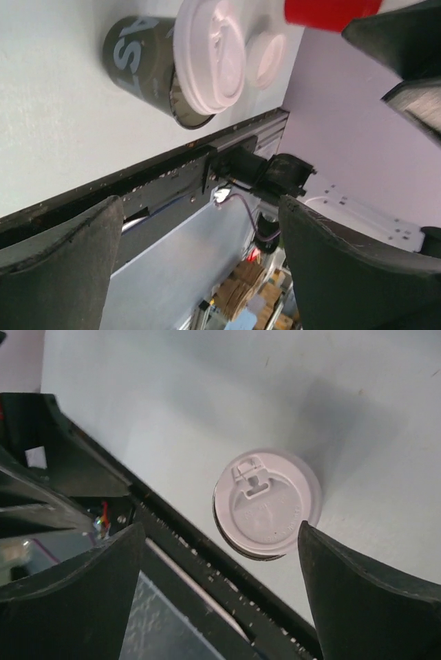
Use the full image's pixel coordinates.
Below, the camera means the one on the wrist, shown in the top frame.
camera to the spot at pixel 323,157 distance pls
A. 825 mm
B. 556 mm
A

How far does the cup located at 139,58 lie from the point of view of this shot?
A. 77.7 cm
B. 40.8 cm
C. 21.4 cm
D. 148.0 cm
C

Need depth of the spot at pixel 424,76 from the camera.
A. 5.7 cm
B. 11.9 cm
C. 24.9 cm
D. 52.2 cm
C

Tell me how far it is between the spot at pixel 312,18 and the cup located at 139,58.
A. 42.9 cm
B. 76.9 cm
A

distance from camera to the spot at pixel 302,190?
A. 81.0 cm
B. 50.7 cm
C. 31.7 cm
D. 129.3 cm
B

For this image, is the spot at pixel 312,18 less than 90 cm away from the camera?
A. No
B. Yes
B

